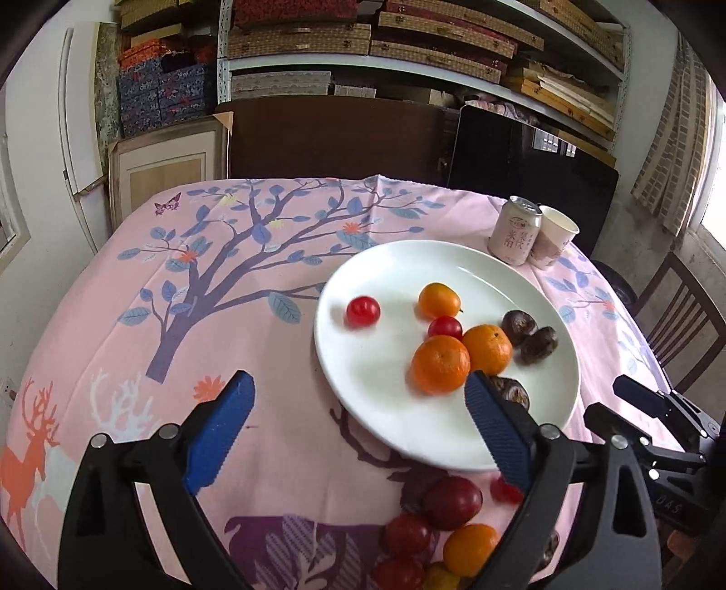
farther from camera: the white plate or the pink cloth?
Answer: pink cloth
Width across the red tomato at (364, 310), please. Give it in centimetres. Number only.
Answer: 3.0
